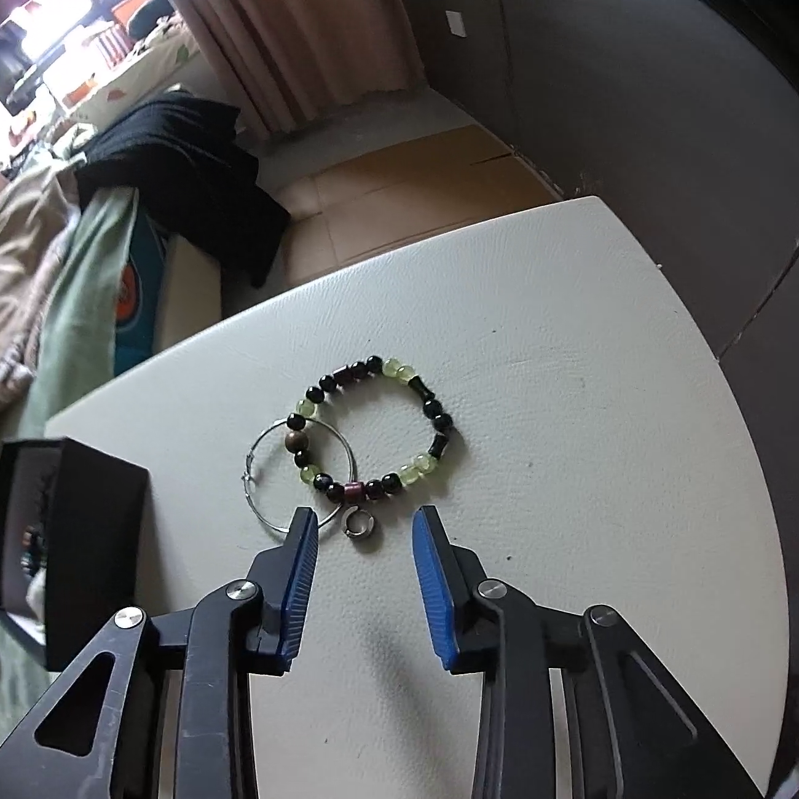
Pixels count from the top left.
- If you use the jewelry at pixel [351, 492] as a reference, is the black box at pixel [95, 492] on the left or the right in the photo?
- left
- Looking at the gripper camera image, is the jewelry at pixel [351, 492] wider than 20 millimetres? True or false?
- true
